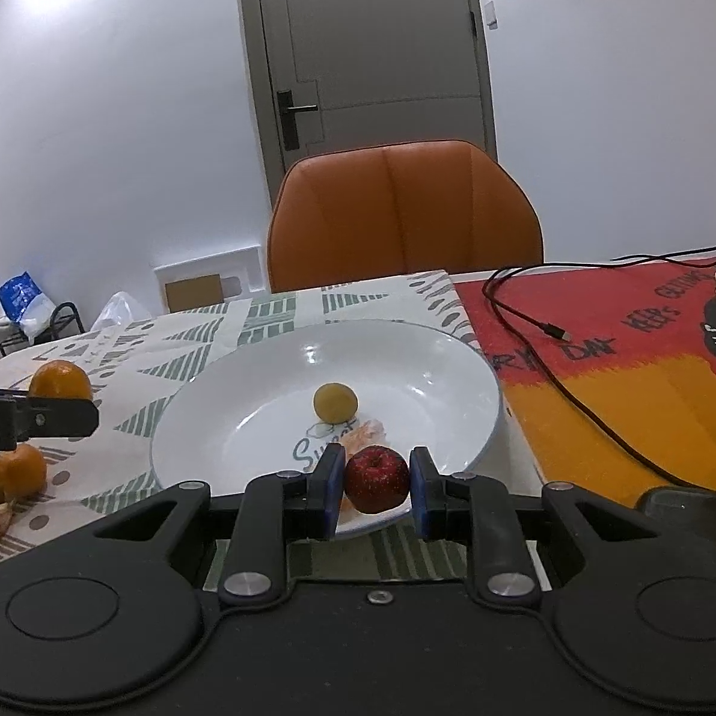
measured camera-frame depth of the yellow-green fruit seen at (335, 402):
28.3 cm
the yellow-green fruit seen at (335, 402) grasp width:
2.8 cm
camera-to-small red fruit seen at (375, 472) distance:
12.0 cm
